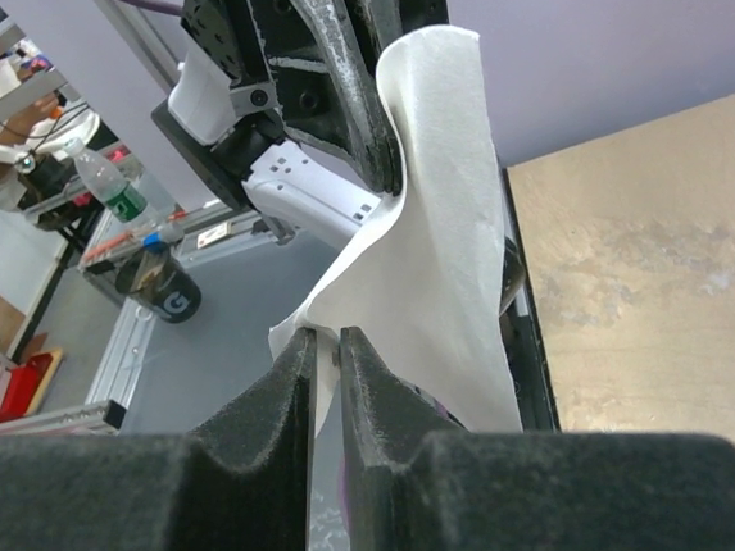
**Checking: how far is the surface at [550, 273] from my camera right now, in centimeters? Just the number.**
56.3

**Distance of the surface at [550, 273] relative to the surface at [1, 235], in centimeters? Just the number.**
284.1

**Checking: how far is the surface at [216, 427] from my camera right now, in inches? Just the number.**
3.2

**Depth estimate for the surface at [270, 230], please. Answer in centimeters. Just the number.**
80.7

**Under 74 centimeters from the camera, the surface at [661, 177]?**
Yes.

